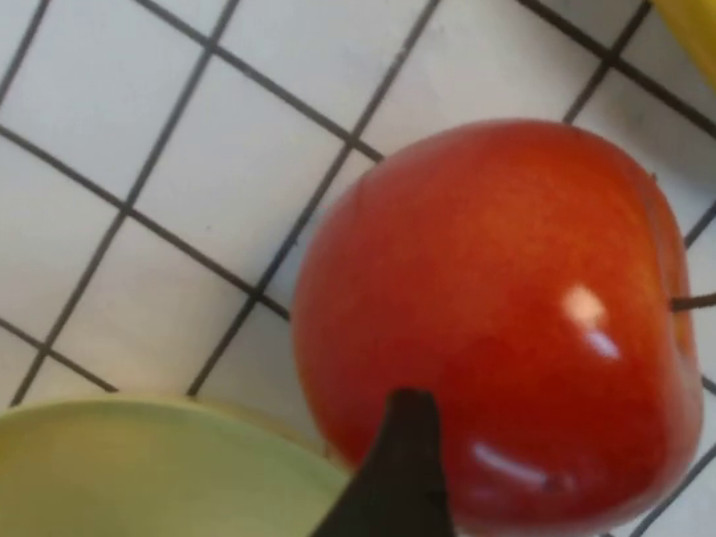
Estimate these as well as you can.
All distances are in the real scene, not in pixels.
Euclidean distance pixel column 373, row 481 to pixel column 444, row 358:
4.5 centimeters
pixel column 598, row 97 range from camera:
18.4 centimeters
distance from camera to pixel column 143, row 320:
22.3 centimeters
depth to pixel column 699, row 279:
19.2 centimeters
pixel column 268, row 366 depth estimate:
21.8 centimeters
pixel column 373, row 481/pixel column 613, row 195 farther from lens:
Pixel column 613, row 195
distance camera to pixel column 444, row 358:
13.1 centimeters
